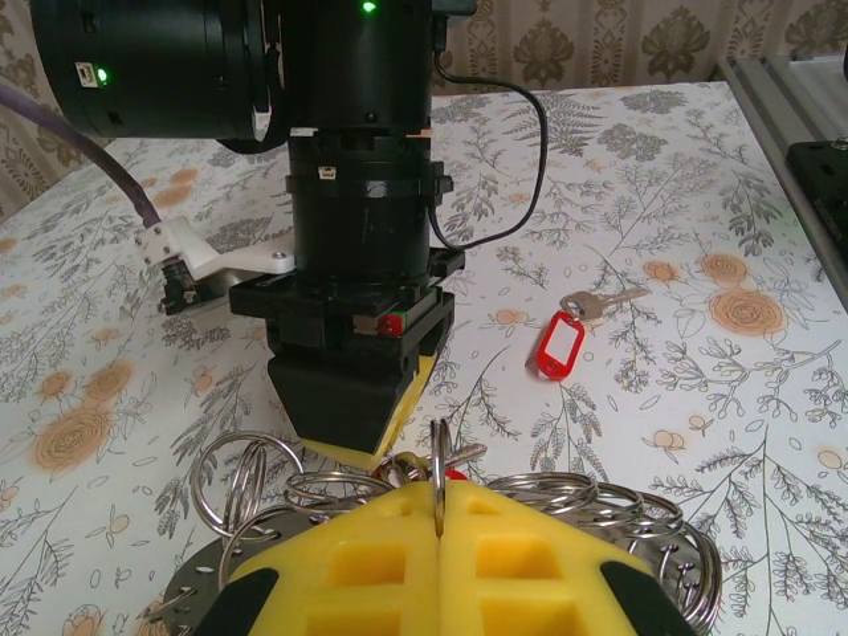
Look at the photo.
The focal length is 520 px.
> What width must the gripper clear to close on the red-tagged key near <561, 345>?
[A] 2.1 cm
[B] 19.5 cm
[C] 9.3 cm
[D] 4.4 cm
A
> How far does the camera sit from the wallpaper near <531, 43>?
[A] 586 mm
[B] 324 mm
A
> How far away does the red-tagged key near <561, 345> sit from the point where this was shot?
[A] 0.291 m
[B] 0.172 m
A
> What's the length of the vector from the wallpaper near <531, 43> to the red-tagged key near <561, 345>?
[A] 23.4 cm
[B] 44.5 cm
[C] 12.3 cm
B
